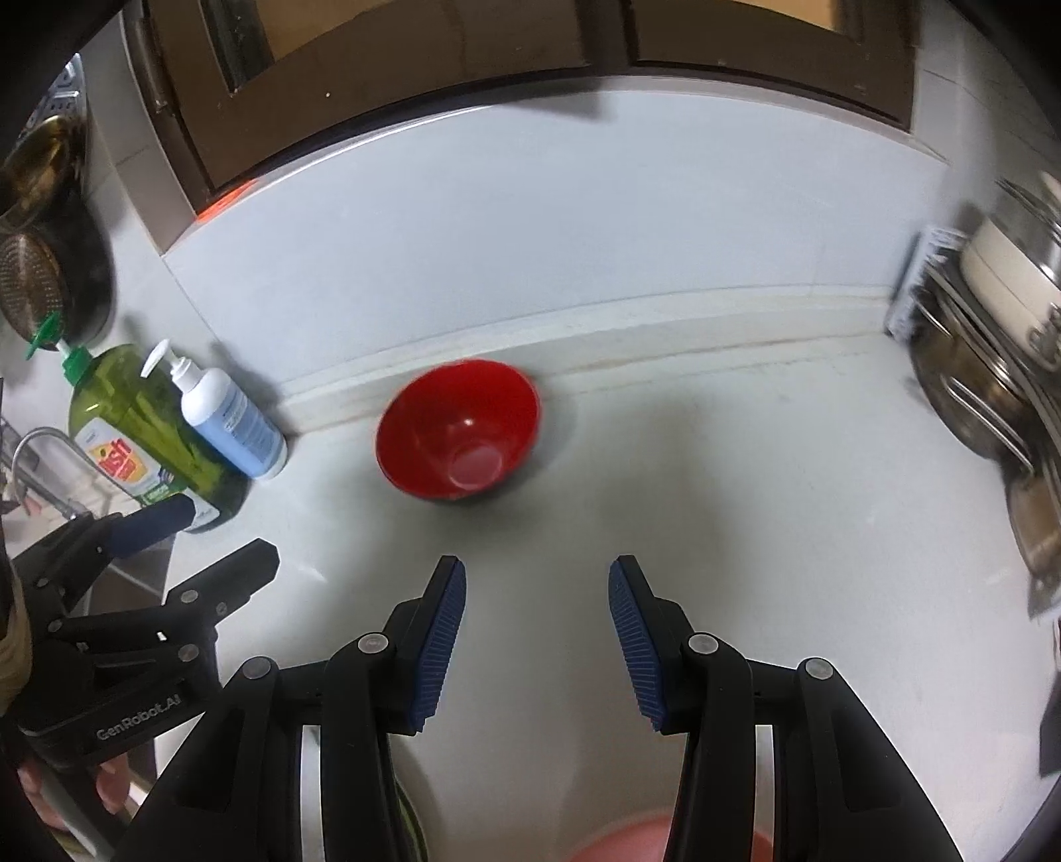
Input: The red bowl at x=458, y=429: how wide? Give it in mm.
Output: 119 mm
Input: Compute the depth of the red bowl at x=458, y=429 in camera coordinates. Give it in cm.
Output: 32.4 cm
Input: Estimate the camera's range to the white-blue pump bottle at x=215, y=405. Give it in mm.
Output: 271 mm
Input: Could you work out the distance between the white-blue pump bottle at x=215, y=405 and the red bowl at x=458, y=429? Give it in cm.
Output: 22.2 cm
